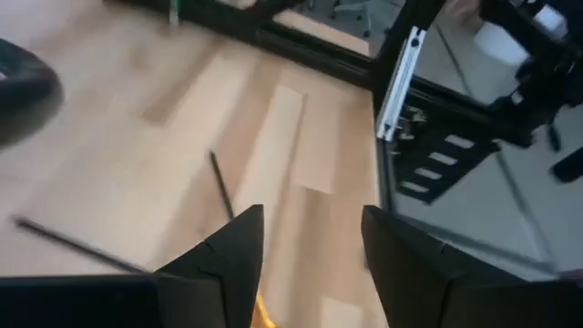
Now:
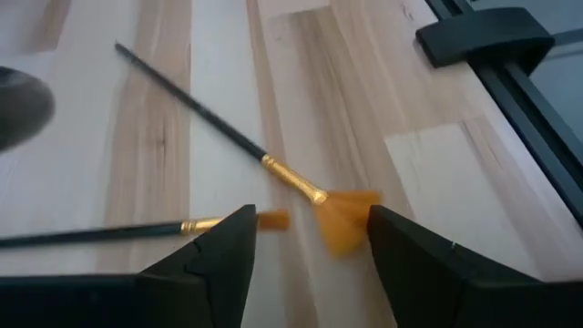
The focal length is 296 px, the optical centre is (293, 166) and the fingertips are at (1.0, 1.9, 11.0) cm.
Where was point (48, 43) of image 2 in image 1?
[159, 120]
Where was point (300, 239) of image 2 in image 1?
out of view
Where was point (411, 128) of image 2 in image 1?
[338, 298]
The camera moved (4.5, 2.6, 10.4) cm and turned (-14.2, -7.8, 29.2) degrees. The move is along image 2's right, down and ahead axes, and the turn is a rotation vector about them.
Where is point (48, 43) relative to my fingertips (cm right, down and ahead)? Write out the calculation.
In image 1: (159, 120)
Lens distortion: small
With the camera's turn undone = (159, 120) rotated by (14.2, 7.8, -29.2) degrees = (176, 111)
Parallax in x = 176 - 48 = 128 px
Pixels from centre = 176 - 293 = -117 px
Depth = (focal length · move right - pixels from centre · move ahead) / parallax = (296 · 4.5 - (-117) · 10.4) / 128 = (1332 - (-1216.8)) / 128 = 2548.8 / 128 = 19.9 cm
Right of the camera ≈ -16.7 cm
Down from the camera ≈ -8.4 cm
Offset = (right, down, depth) - fingertips = (-16.7, -8.4, 19.9) - (1.0, 1.9, 11.0) = (-17.7, -10.3, 8.9) cm
Would closing now pinch that exact spot? no
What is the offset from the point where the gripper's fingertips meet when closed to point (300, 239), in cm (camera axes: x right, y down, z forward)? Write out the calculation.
In image 1: out of view, so can't triangulate
Depth ≈ 11.2 cm
Right of the camera = (x - centre x) · depth / focal length = (300 - 293) · 11.2 / 296 = 0.3 cm
Down from the camera = (y - centre y) · depth / focal length = (239 - 166) · 11.2 / 296 = 2.8 cm
Offset = (right, down, depth) - fingertips = (0.3, 2.8, 11.2) - (1.0, 1.9, 11.0) = (-0.7, 0.9, 0.2) cm
Would closing now pinch that exact spot? yes
